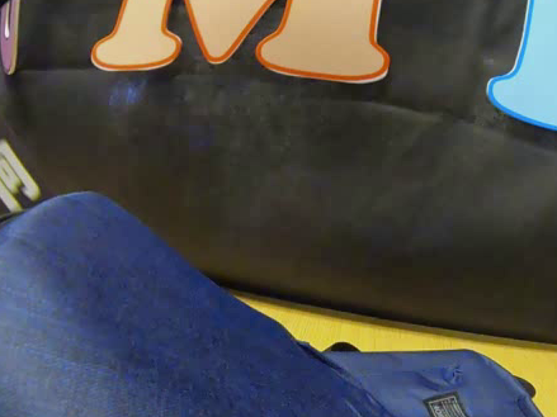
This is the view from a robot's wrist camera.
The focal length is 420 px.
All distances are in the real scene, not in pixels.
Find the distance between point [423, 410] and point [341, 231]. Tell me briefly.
Around 27.7 cm, point to point.
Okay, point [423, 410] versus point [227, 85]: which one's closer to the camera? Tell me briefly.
Point [423, 410], I think.
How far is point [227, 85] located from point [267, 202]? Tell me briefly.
Just about 17.5 cm.
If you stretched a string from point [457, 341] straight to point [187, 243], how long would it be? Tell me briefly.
That's roughly 40.9 cm.
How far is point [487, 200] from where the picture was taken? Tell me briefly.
It's roughly 45.0 cm from the lens.
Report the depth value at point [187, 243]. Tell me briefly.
It's about 56.0 cm away.
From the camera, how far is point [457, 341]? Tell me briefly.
49.3 cm or so.
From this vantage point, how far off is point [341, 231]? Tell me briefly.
Estimated at 50.3 cm.
